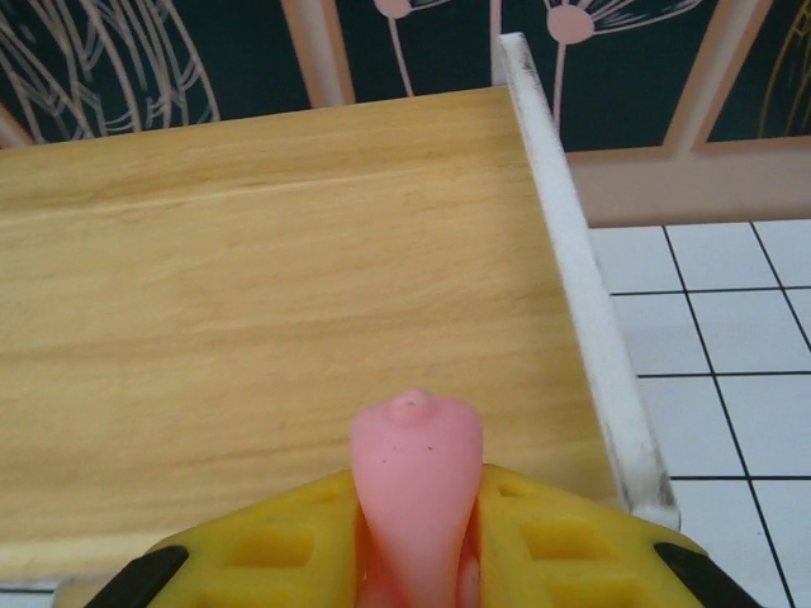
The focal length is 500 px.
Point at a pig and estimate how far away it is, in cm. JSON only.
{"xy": [416, 462], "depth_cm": 7.9}
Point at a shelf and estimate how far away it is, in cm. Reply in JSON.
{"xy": [254, 279], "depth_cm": 18.7}
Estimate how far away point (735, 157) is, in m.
0.527
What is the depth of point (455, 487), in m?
0.079
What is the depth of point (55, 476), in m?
0.152
